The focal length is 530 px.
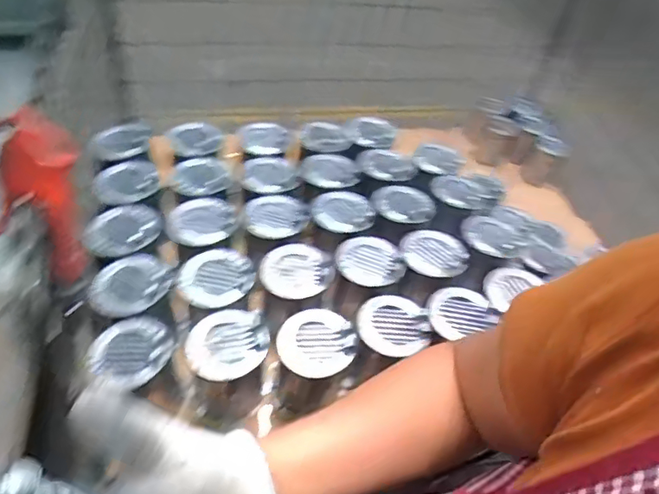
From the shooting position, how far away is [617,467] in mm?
208

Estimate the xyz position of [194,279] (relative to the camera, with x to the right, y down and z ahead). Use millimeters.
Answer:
(-170, 41, 670)

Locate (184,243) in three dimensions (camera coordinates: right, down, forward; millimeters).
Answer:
(-196, -4, 721)

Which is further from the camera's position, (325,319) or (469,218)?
(469,218)

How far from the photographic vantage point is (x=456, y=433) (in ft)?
1.186

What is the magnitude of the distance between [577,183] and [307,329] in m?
1.056

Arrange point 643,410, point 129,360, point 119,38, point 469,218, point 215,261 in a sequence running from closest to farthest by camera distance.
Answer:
1. point 643,410
2. point 129,360
3. point 215,261
4. point 469,218
5. point 119,38

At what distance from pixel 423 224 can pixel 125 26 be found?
0.859 meters

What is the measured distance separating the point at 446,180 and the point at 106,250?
20.35 inches

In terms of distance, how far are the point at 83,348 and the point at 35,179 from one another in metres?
0.172

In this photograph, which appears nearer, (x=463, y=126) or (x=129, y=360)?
(x=129, y=360)

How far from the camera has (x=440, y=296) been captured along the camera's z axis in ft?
2.296

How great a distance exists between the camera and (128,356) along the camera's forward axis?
1.968ft

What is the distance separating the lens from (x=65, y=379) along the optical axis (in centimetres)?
47.8

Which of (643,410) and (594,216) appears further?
(594,216)

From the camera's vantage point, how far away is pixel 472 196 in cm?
83.5

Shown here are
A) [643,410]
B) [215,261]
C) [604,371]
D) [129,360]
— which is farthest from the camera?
[215,261]

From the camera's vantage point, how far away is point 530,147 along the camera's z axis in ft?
4.594

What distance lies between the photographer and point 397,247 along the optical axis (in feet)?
2.440

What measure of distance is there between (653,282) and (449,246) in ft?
1.754

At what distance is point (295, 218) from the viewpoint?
2.474 ft

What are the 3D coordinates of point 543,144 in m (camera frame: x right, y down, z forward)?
(0.571, -0.274, 1.424)

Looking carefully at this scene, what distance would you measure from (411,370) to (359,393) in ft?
0.138
